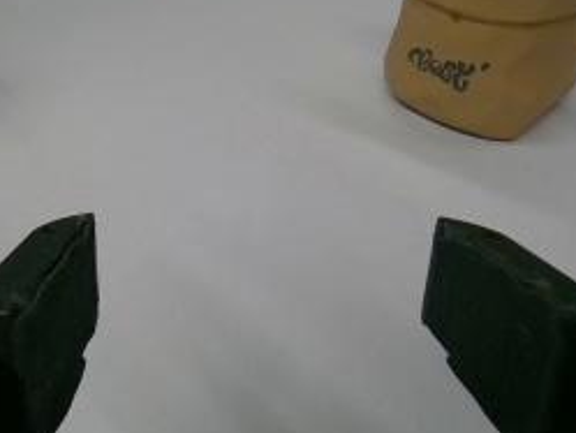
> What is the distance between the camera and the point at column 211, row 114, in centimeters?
28.5 centimeters
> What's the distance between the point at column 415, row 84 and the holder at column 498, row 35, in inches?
1.9 inches
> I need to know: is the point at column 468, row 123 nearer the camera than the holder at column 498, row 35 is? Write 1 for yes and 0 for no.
0
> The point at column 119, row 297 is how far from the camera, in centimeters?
20.3 centimeters
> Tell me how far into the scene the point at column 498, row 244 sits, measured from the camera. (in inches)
3.6 inches
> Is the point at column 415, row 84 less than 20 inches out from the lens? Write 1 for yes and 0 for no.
1
